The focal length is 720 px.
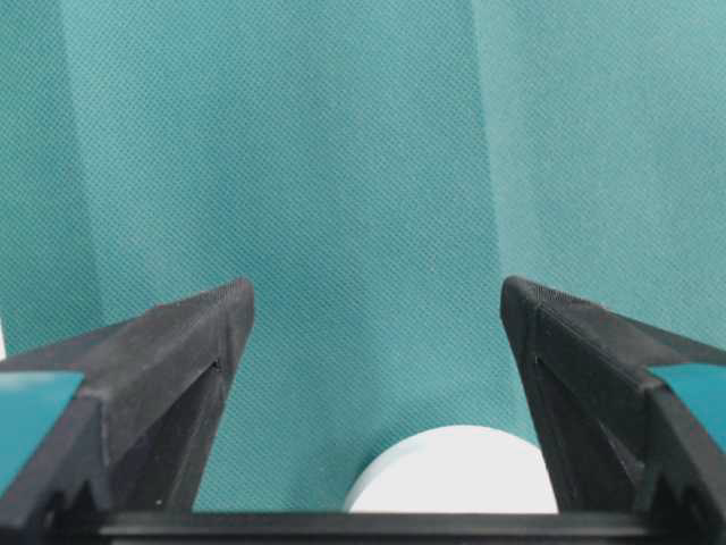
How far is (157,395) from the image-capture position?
4.34 inches

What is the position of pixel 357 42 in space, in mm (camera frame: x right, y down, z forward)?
(2, -64, 207)

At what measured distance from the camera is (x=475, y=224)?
20.7 cm

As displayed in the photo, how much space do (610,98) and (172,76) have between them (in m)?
0.126

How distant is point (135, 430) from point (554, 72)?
6.22 inches

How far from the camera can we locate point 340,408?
20.8cm

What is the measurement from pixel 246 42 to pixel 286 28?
0.039 feet

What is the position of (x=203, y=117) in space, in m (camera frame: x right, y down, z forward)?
(-0.042, -0.043, 0.207)

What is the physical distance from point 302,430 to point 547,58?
0.420 ft

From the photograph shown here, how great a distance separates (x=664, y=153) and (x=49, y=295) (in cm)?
18.1

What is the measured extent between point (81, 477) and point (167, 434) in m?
0.045

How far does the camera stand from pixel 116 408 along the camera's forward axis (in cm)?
9.6

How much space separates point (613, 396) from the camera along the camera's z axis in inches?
4.17

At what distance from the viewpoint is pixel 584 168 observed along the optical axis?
20.7 centimetres

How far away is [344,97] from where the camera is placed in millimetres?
207

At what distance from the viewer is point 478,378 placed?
0.208 meters

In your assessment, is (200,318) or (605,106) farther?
(605,106)

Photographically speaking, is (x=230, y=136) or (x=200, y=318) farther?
(x=230, y=136)

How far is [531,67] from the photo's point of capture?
20.7cm

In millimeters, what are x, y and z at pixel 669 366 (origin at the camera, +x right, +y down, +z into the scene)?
(44, 14, 100)
